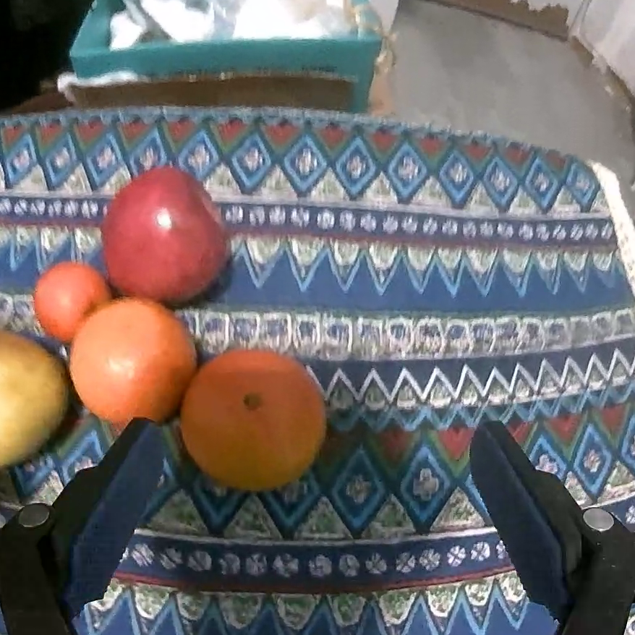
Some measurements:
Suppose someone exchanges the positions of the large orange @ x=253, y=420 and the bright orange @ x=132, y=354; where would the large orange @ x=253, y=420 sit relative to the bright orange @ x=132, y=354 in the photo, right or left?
Left.
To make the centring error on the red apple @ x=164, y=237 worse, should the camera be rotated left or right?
Right.
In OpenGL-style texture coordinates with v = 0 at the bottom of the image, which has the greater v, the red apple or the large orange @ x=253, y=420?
The red apple.
